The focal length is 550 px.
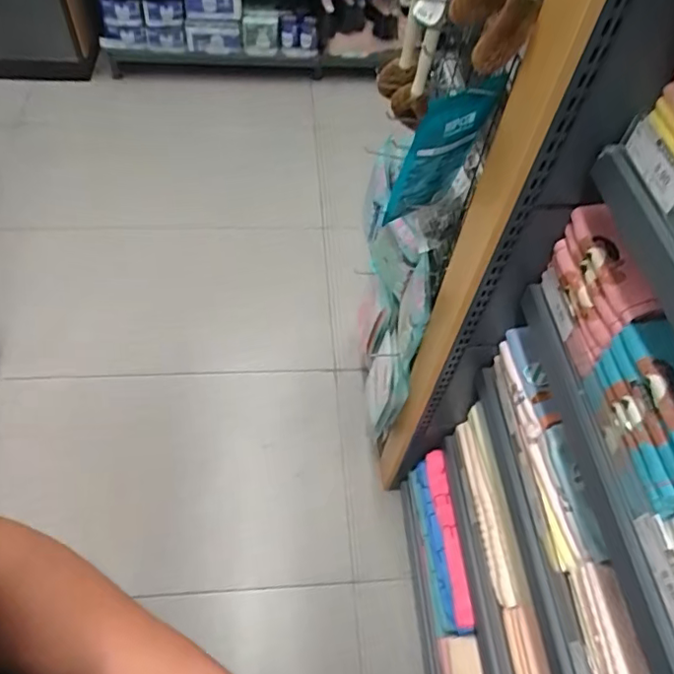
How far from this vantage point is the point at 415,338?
42.20 inches

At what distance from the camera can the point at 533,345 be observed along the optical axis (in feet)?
2.85

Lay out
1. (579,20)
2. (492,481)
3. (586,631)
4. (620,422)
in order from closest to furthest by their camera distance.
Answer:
1. (579,20)
2. (620,422)
3. (586,631)
4. (492,481)

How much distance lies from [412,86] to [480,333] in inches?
17.69

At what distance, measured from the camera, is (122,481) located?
163.1 centimetres

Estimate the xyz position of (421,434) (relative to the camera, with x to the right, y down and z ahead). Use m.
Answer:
(0.196, 0.226, 1.289)

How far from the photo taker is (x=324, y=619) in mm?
1428

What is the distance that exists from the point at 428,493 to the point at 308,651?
0.53 m

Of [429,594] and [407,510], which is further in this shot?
[407,510]

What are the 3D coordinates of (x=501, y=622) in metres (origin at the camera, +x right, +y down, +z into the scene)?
(0.297, 0.517, 1.002)

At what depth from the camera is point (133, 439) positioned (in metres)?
1.66

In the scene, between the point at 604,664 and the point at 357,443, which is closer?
the point at 604,664

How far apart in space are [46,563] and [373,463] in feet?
4.26

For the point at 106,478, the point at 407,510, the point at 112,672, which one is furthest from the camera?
the point at 106,478

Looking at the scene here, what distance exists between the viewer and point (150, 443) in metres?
1.65

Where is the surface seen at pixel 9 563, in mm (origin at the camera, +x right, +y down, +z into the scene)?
(-220, 152, 371)

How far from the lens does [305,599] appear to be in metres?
1.44

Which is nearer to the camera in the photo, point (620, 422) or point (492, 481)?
point (620, 422)

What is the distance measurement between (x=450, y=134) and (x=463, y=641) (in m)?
0.98

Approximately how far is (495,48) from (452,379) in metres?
0.62

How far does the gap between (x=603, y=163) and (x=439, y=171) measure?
0.781 feet

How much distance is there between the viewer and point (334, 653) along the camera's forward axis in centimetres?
140.4

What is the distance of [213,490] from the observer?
1.65 m
